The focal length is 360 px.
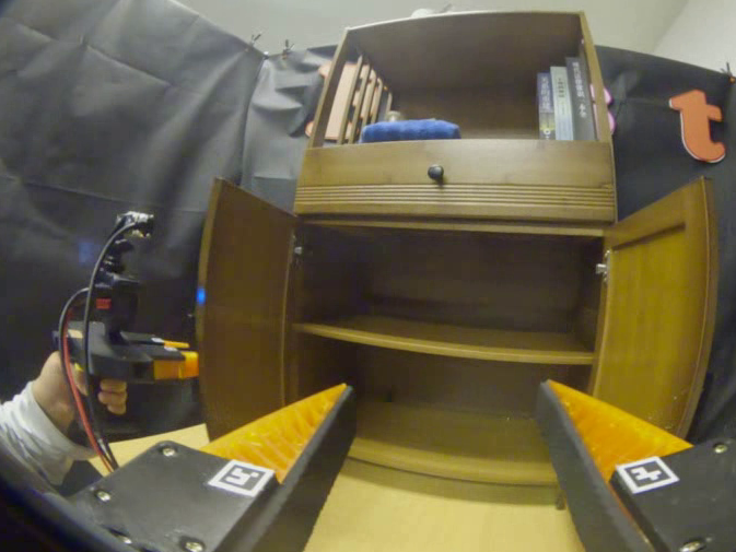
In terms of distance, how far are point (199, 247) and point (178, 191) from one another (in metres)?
0.216

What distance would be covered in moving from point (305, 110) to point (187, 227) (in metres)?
0.597

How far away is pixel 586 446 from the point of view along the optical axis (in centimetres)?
9.2

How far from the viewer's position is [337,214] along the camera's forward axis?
1.073ft

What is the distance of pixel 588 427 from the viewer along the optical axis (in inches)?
4.09

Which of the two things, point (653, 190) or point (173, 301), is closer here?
point (653, 190)

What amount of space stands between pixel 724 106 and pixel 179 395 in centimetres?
205.4

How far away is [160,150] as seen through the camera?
3.083 feet

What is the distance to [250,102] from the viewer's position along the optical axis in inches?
42.42

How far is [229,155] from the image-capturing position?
41.93 inches

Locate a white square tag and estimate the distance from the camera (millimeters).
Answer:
[646,474], 56 millimeters

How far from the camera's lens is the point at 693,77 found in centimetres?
56.0

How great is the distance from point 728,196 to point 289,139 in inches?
55.03

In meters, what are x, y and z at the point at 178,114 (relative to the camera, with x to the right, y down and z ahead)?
(-0.715, -0.605, 0.992)

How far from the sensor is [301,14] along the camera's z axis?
128.4 centimetres

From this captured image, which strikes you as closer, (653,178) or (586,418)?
(586,418)

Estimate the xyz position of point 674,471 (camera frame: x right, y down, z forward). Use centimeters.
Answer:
(7.4, 6.4, 5.2)

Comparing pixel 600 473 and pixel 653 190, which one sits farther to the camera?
pixel 653 190
